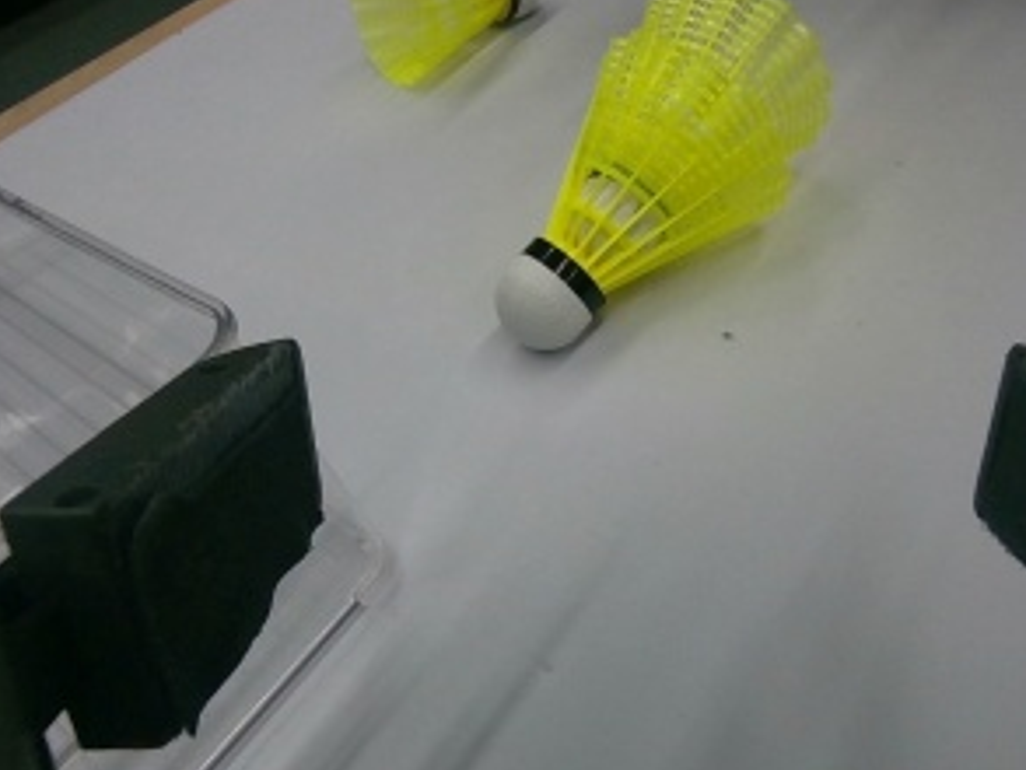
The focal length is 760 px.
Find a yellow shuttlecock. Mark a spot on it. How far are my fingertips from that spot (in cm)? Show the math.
Where the fingertips would meet: at (629, 377), depth ~ 10.8 cm
Yellow shuttlecock: at (705, 113), depth ~ 20.4 cm
Ahead = object depth - fingertip depth = 20.4 - 10.8 = 9.6 cm
Right of the fingertips ~ 2.5 cm
Down from the fingertips ~ -7.5 cm
Total distance = sqrt(ahead**2 + right**2 + down**2) = sqrt(9.6**2 + 2.5**2 + (-7.5)**2) = 12.4 cm
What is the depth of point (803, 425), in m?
0.184
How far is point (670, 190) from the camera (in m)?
0.207
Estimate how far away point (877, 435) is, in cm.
17.9
